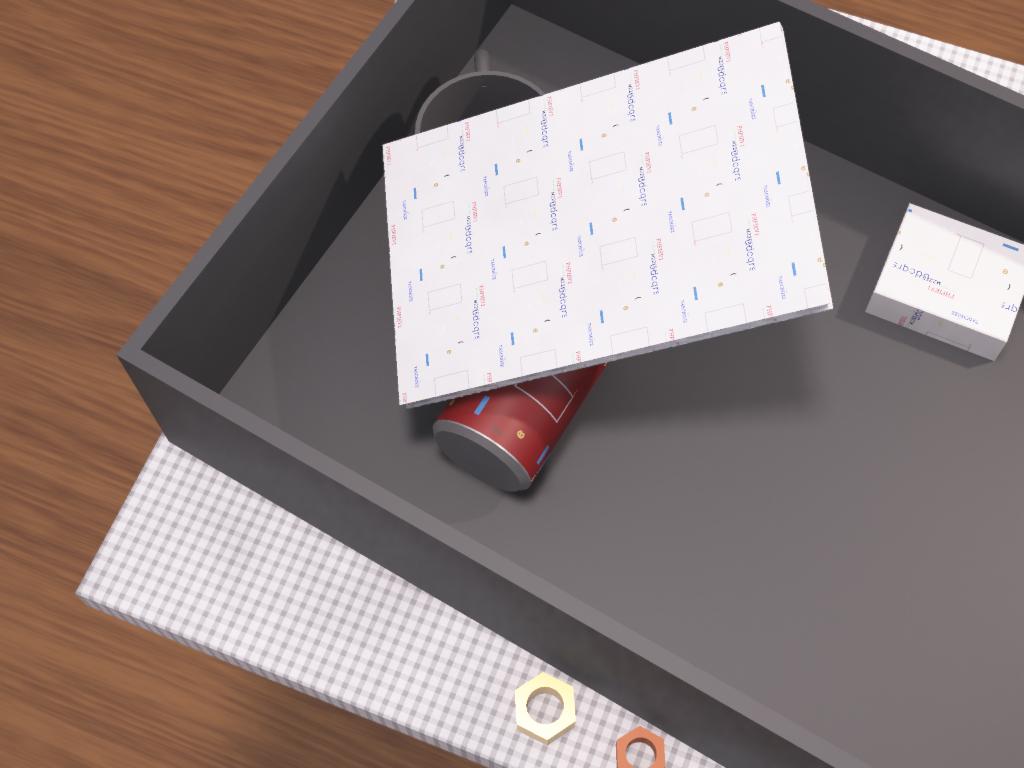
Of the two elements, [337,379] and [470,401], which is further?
[337,379]

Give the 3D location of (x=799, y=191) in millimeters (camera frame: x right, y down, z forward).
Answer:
(149, -100, 742)

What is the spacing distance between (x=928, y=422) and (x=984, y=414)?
35 millimetres

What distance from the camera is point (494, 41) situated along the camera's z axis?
0.993m

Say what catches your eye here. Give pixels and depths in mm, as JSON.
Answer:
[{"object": "nut", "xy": [643, 738], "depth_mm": 781}]

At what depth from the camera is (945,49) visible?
38.87 inches

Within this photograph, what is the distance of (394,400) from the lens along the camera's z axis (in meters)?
0.879

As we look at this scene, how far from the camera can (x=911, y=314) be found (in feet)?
2.880

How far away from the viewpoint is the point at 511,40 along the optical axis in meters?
0.993

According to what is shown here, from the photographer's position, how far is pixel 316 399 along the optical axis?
88.0 centimetres

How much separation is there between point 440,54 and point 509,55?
0.069m

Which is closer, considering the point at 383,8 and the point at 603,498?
the point at 603,498

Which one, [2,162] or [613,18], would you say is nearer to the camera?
[613,18]

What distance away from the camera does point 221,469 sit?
0.856 meters

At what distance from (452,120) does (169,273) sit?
95.9cm

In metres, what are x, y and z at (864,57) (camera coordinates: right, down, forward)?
(0.211, -0.195, 0.857)

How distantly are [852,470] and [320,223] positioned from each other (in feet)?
1.178

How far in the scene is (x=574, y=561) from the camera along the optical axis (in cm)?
83.3
